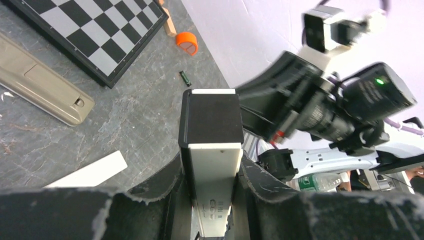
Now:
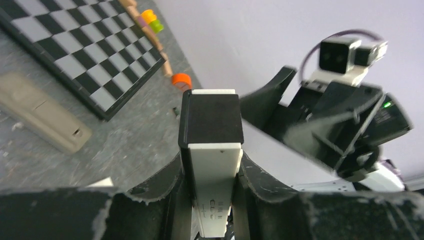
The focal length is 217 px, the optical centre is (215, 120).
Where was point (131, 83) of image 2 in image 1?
[132, 44]
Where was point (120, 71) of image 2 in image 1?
[119, 29]
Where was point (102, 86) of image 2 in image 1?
[100, 46]
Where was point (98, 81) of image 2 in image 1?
[94, 40]
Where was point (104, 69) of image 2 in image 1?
[100, 26]
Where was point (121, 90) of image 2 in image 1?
[122, 51]
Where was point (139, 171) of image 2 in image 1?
[149, 141]
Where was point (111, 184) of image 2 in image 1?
[122, 157]
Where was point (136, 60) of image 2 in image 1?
[136, 16]
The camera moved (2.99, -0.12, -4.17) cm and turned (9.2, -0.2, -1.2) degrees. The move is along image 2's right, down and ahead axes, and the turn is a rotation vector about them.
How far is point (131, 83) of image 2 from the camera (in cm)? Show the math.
Match in image 1: (132, 44)
Lens distortion: small
Without the rotation = (132, 44) rotated by (-9.2, 0.2, 1.2) degrees = (138, 80)
Parallax in x = 138 - 131 = 7 px, too small to triangulate
Depth by eye ≈ 46.3 cm
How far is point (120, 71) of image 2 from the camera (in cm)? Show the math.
Match in image 1: (119, 29)
Lens distortion: small
Without the rotation = (119, 29) rotated by (-9.2, 0.2, 1.2) degrees = (126, 66)
Parallax in x = 126 - 120 = 6 px, too small to triangulate
Depth by eye ≈ 45.2 cm
